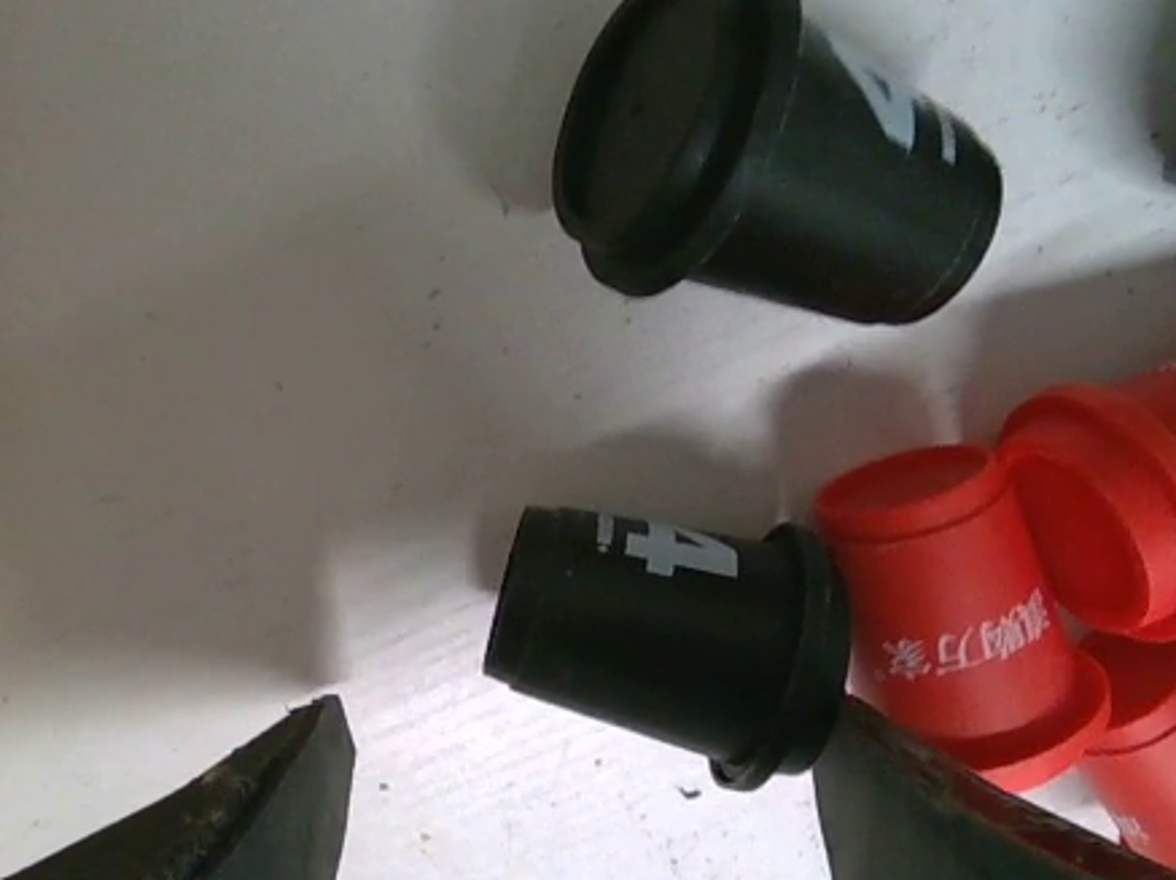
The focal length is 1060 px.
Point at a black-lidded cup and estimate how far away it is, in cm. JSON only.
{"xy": [738, 152], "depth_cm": 10.0}
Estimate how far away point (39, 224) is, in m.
0.12
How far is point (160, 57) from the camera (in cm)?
11.9
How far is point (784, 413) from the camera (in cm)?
14.6
